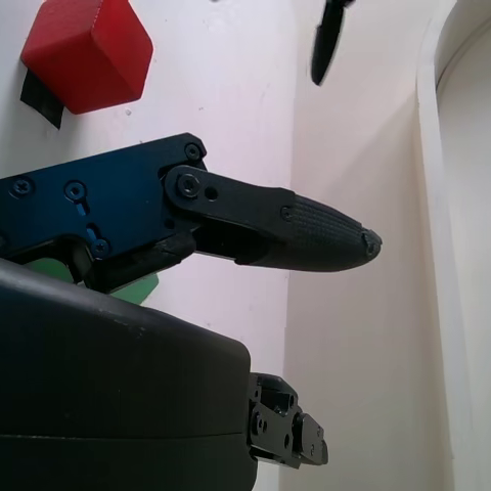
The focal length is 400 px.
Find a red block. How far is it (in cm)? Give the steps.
Position in the image: (89, 48)
Edges: (21, 56), (150, 56)
Size in pixels = 150 - 21 = 129 px
Actual size ≈ 7.0 cm
Depth = focal length * actual size / size in pixels = 400 * 7.0 / 129 = 21.7 cm
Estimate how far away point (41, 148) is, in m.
0.224
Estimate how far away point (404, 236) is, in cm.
77.9
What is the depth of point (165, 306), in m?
0.340
